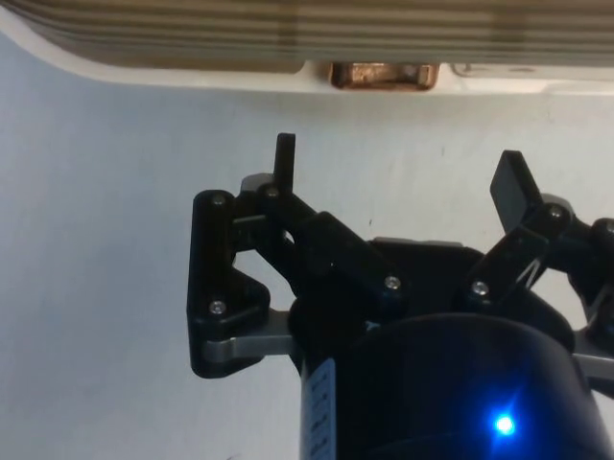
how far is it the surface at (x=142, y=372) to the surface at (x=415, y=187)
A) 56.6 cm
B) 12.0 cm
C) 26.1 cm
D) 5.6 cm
C
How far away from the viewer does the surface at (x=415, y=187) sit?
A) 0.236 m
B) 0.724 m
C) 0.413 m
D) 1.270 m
C
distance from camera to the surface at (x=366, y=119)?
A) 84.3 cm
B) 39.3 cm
B
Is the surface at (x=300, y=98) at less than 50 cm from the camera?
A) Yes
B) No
A
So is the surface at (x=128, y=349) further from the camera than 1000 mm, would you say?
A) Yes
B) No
B
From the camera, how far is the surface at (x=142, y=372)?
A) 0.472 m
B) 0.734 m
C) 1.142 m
A
